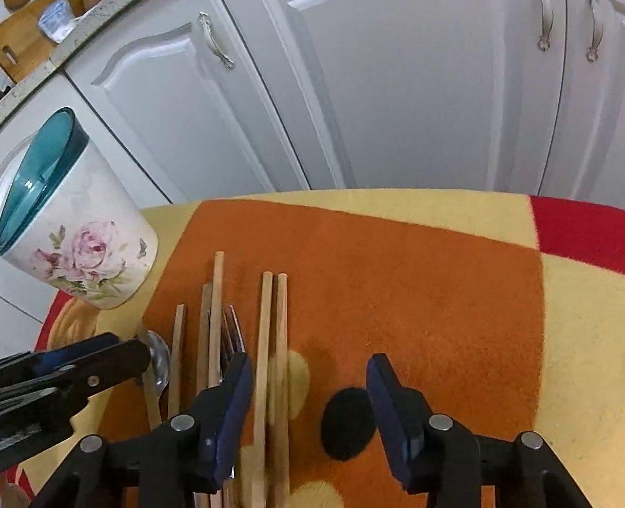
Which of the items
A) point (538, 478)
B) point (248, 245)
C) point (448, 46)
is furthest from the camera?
point (448, 46)

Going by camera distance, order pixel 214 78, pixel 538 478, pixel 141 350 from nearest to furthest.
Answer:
pixel 538 478 → pixel 141 350 → pixel 214 78

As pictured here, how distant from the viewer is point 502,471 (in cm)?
5.9

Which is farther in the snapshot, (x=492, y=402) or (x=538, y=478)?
(x=492, y=402)

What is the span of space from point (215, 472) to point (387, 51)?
0.450 meters

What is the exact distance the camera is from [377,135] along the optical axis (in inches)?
18.90

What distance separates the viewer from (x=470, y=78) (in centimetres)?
33.7

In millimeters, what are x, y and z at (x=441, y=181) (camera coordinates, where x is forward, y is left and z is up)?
(515, -226, 131)

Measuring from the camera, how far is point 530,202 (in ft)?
0.553

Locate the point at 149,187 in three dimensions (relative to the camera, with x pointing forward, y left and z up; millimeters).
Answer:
(771, 443, 190)

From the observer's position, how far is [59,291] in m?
0.283

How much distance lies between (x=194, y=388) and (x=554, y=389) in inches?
7.80

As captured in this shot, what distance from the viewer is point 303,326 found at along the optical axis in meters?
0.171

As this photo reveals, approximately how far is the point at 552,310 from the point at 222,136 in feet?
1.967

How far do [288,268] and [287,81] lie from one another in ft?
1.205

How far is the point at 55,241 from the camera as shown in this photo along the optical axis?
0.157 m

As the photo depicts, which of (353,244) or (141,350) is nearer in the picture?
(141,350)

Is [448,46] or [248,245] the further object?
[448,46]

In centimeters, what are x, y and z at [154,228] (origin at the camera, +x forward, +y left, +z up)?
(27.1, 14.8, 2.7)

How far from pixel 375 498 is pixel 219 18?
21.29 inches

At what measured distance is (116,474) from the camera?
52mm

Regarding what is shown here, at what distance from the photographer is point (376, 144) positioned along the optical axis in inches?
19.60

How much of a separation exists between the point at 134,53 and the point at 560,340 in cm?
67.3
